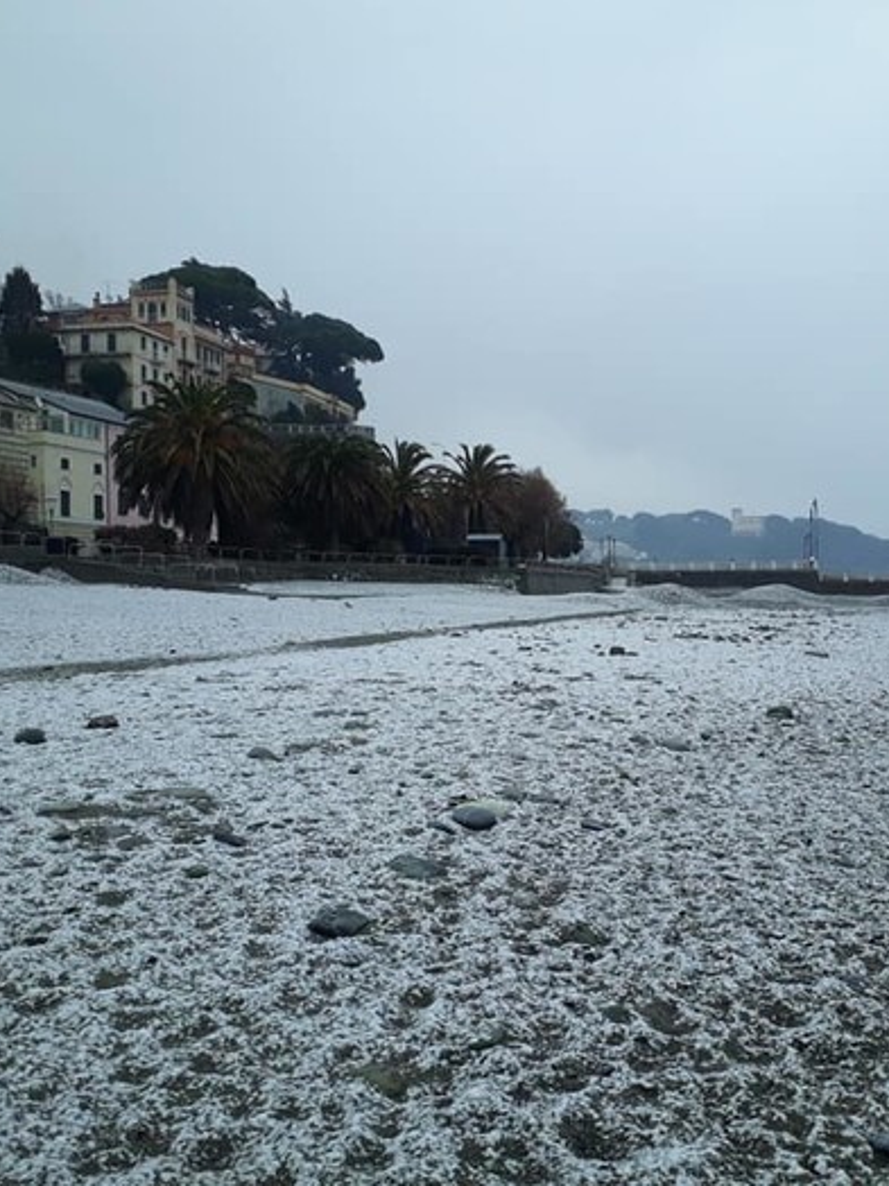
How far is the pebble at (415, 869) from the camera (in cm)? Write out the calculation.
Opposite edges: (389, 863), (447, 872)
True span ≈ 28.3 cm
Span in pixels = √((447 − 389)² + (872 − 863)²) = 59 px
Focal length ≈ 1010 px
Depth = focal length × true span / span in pixels = 1010 × 28.3 / 59 = 484.5 cm
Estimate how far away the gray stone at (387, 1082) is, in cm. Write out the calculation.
Opposite edges: (359, 1076), (415, 1076)
True span ≈ 18.1 cm
Span in pixels = 415 − 359 = 56 px
Depth = focal length × true span / span in pixels = 1010 × 18.1 / 56 = 326.4 cm
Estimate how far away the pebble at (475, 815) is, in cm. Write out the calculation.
Opposite edges: (450, 816), (500, 816)
True span ≈ 27.7 cm
Span in pixels = 500 − 450 = 50 px
Depth = focal length × true span / span in pixels = 1010 × 27.7 / 50 = 559.5 cm
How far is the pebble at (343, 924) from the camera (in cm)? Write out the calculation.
Opposite edges: (306, 927), (370, 919)
True span ≈ 27.1 cm
Span in pixels = √((370 − 306)² + (927 − 919)²) = 64 px
Depth = focal length × true span / span in pixels = 1010 × 27.1 / 64 = 427.7 cm
